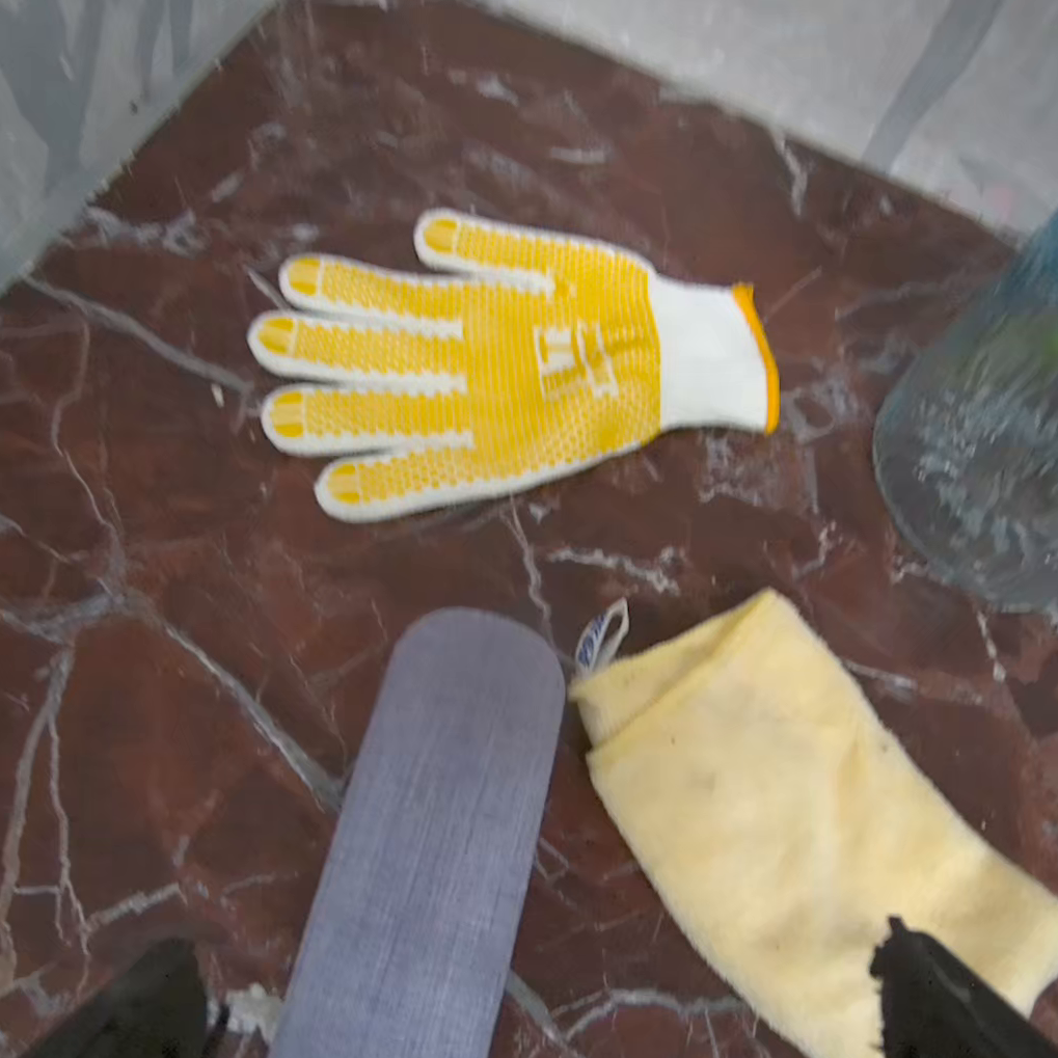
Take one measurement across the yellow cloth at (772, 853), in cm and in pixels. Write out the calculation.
Actual span ≈ 9.7 cm
Opposite edges: (684, 935), (896, 739)
Span in pixels = √((896 - 684)² + (935 - 739)²) = 289 px
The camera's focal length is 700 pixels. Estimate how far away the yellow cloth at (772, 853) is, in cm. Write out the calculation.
Distance = focal length × actual span / span in pixels = 700 × 9.7 / 289 = 23.5 cm
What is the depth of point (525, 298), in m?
0.321
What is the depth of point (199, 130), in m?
0.337
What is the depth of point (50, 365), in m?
0.279
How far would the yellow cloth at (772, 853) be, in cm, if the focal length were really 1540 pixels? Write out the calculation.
Distance = focal length × actual span / span in pixels = 1540 × 9.7 / 289 = 51.7 cm
